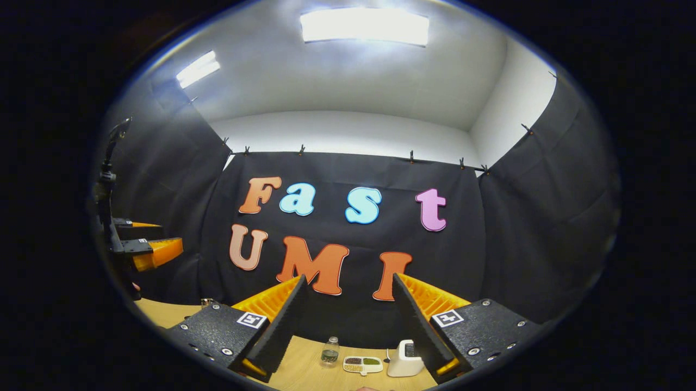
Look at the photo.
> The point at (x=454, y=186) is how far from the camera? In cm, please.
Around 89.5 centimetres.
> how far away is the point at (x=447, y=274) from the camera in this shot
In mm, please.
I'd estimate 720 millimetres.
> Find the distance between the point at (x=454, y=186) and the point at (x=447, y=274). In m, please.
0.562 metres or so.
